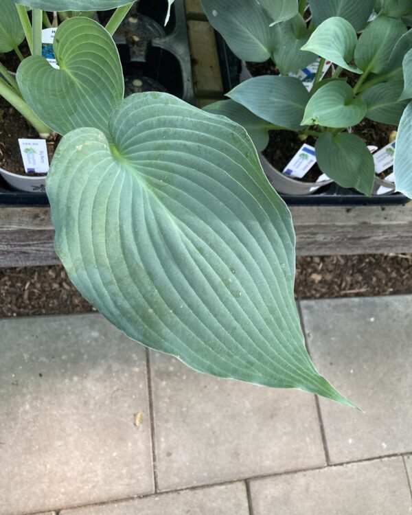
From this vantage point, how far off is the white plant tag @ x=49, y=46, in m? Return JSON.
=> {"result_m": 1.373}
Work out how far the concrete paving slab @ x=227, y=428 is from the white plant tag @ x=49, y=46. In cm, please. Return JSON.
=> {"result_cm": 91.0}
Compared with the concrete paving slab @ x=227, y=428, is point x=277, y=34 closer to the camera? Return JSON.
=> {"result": true}
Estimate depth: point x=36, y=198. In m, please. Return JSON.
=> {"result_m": 1.464}
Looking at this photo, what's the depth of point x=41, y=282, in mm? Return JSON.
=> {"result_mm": 1716}
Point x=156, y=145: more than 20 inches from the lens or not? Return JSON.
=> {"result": true}
